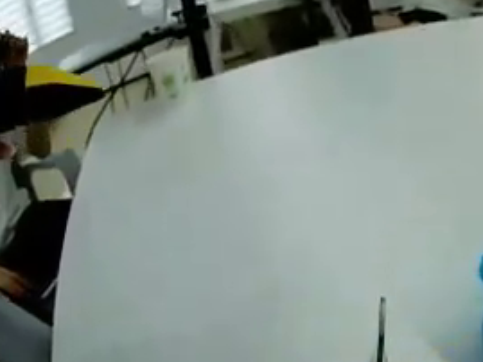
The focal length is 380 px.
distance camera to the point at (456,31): 63 cm
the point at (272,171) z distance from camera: 35 cm
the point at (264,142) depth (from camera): 40 cm
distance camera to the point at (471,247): 20 cm
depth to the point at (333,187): 30 cm
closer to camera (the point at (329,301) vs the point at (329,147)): The point at (329,301)
